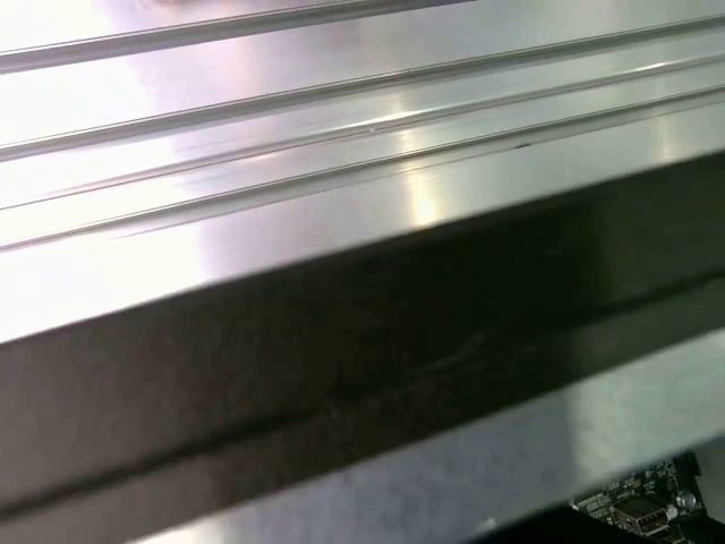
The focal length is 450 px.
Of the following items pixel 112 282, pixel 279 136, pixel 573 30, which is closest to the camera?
pixel 112 282

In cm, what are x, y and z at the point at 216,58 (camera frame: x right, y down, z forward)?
(-6.3, -9.7, 19.8)

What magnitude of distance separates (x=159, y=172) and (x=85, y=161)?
30 mm

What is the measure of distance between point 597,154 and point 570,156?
15mm

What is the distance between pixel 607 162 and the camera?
221mm

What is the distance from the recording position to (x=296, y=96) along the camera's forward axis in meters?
0.201

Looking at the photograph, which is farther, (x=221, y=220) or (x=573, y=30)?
(x=573, y=30)

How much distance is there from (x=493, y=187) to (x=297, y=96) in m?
0.099

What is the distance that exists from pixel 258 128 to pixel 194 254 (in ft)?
0.203

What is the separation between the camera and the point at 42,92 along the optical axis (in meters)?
0.185

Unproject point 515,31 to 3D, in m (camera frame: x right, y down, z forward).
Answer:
(0.077, -0.122, 0.221)

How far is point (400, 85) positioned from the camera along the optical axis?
0.209 m

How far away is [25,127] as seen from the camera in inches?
7.17

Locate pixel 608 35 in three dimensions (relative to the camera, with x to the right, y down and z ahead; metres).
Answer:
(0.128, -0.124, 0.228)

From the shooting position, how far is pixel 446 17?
217 mm

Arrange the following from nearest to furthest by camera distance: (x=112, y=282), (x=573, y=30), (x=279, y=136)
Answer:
(x=112, y=282) < (x=279, y=136) < (x=573, y=30)

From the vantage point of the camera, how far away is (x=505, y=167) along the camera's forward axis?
0.214 metres

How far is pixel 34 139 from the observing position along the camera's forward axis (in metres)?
0.182

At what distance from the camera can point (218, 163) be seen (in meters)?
0.192

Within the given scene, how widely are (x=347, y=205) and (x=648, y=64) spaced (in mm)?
176

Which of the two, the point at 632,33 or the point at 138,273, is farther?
the point at 632,33

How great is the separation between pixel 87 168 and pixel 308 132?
3.68 inches

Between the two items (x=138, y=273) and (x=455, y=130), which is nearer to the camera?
(x=138, y=273)
